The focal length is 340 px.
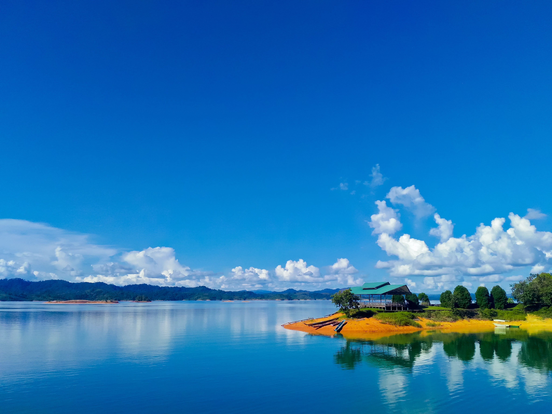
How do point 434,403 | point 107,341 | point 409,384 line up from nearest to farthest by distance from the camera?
point 434,403, point 409,384, point 107,341

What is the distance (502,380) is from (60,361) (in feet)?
196

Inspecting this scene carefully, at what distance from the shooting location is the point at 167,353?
55.2 metres

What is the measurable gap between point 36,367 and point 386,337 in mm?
64565

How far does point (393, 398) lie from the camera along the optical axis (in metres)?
34.2

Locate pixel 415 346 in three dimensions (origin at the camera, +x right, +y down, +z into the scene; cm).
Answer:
(2673, 2670, 6438)

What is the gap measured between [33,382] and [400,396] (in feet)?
133

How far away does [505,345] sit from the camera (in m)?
66.7

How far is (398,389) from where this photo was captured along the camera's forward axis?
37312 mm

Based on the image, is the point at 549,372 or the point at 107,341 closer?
the point at 549,372

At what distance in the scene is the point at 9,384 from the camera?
37.0m

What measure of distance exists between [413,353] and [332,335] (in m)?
22.9

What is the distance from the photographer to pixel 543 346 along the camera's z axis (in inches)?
2576

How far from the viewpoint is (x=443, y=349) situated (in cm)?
6166

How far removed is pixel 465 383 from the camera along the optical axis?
40312mm

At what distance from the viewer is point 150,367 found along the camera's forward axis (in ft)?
150

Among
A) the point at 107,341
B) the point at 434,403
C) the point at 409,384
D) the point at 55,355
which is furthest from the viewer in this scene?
the point at 107,341

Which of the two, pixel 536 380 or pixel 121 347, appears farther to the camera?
pixel 121 347

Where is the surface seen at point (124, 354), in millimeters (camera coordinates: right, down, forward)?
(-24274, 23734, 53781)

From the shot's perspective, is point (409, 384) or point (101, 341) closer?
point (409, 384)

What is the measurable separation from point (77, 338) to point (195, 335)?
80.4 ft

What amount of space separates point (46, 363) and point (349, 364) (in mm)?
42889

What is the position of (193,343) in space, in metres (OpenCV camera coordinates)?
(-16.30, 26.97, 66.31)
